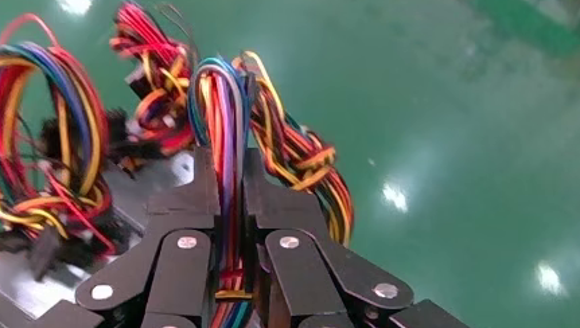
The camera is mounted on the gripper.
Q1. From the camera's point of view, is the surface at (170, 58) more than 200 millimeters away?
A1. Yep.

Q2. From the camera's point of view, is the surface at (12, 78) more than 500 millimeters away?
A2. Nope.

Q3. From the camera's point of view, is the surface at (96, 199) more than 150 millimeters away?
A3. Yep.

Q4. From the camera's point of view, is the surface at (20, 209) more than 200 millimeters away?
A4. Yep.

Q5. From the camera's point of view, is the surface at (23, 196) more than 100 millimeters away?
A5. Yep.

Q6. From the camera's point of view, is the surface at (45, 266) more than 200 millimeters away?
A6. Yep.

